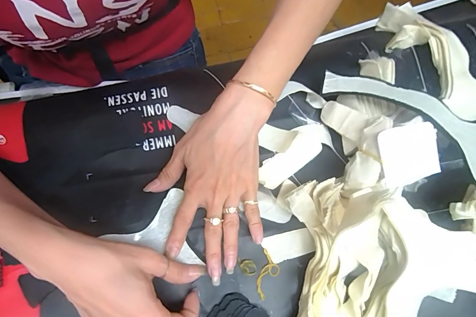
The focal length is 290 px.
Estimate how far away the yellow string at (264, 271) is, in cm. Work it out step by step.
Opposite edges: (265, 249), (262, 300)
True size ≈ 5.2 cm
Apparent size = √((265 − 262)² + (300 − 249)²) = 51 px
Distance = focal length × true size / apparent size = 290 × 5.2 / 51 = 29.6 cm
